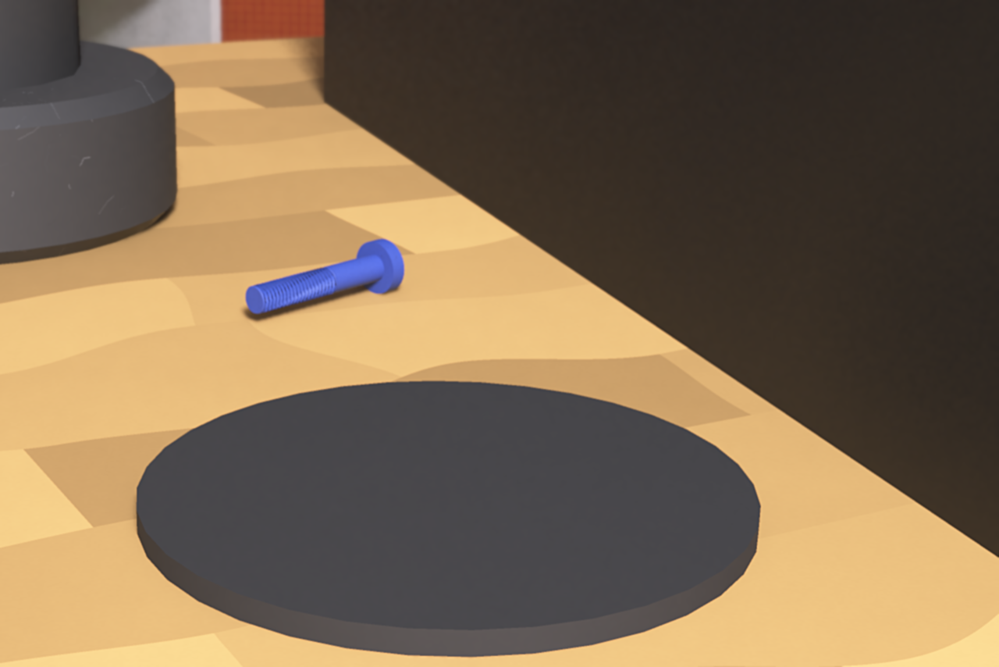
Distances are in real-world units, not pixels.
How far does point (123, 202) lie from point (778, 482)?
0.607 feet

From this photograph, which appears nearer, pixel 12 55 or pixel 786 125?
pixel 786 125

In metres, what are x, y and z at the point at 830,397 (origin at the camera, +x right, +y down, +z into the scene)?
(0.057, 0.011, 0.324)

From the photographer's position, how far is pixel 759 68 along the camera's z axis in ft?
1.103

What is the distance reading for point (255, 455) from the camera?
0.989 ft

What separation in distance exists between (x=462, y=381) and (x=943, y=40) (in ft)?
0.348

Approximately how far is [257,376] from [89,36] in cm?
148.3

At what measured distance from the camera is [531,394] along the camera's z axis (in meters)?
0.332

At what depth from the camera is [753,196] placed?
13.48 inches

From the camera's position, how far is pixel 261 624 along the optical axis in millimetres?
254

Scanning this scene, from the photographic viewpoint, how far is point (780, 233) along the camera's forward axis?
334 millimetres

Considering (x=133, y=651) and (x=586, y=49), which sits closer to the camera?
(x=133, y=651)

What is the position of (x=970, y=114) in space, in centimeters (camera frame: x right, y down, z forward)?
(7.0, -3.3, 27.9)

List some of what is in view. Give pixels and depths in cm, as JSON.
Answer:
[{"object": "bolt", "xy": [364, 270], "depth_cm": 39.3}]

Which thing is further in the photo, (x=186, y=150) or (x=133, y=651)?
(x=186, y=150)

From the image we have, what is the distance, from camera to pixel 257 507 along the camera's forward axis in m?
0.282

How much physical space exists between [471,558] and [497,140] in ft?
0.676

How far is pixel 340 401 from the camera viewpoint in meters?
0.326
